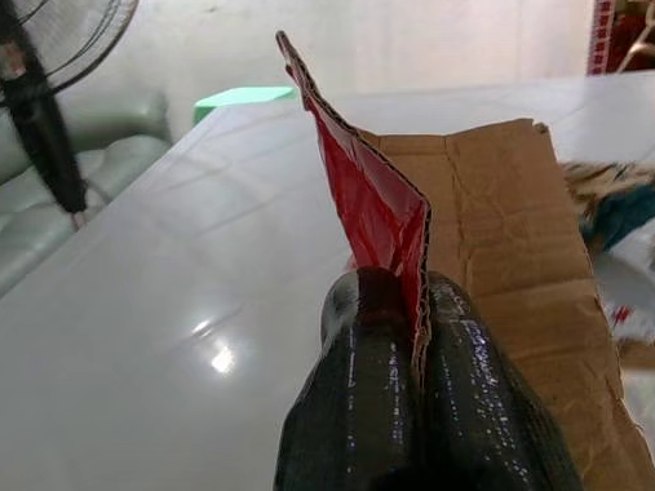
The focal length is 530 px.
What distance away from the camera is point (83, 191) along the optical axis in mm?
835

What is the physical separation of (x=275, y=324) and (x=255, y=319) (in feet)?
0.046

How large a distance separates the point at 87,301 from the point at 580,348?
29.6 centimetres

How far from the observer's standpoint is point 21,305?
33.2 cm

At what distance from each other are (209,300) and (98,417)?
0.094m

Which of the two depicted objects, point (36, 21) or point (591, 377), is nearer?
point (591, 377)

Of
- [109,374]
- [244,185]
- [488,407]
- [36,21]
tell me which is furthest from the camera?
[36,21]

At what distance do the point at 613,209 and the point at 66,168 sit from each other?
74.3 cm

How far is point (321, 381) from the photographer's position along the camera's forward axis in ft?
0.216

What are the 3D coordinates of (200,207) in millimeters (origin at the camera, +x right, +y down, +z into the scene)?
(-105, -32, 449)

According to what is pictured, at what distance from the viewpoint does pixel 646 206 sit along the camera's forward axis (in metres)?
0.283

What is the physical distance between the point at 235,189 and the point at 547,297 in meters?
0.387

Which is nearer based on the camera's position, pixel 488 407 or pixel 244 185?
pixel 488 407

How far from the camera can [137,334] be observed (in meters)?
0.289

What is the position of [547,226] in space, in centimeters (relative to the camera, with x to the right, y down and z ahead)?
(5.7, -0.5, 13.2)

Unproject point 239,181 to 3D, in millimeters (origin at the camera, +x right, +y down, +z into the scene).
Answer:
(-81, -59, 496)

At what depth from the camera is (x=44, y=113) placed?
29.16 inches

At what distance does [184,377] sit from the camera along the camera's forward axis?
25.1 cm

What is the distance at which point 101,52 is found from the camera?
67.7cm

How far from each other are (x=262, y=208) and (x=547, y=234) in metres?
0.320

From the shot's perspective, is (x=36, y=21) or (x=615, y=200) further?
(x=36, y=21)

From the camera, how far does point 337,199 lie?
0.149m

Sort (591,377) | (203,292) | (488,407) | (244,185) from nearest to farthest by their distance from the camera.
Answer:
(488,407) → (591,377) → (203,292) → (244,185)
